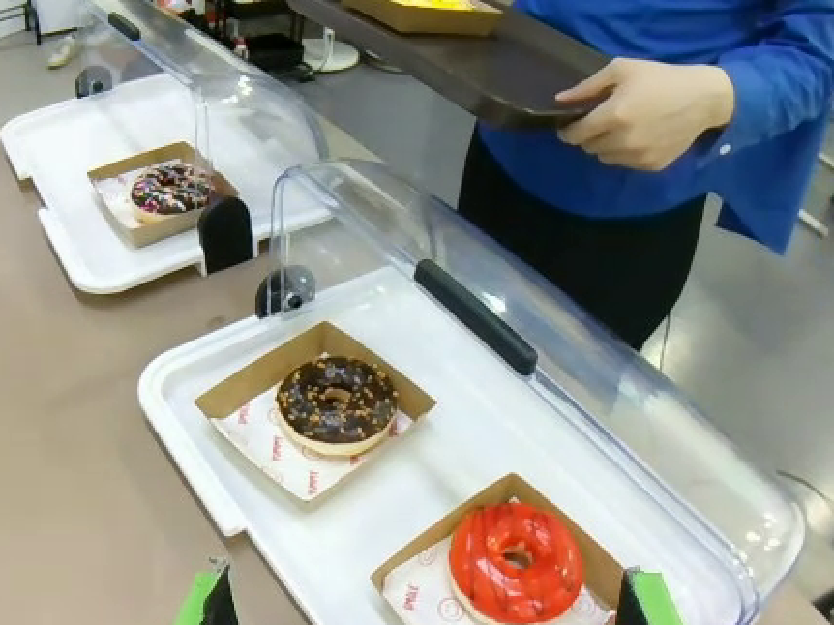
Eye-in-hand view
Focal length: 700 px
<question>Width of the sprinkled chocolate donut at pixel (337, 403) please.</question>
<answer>approximately 9.4 cm</answer>
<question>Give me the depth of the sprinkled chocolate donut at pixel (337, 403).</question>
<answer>approximately 54.3 cm</answer>
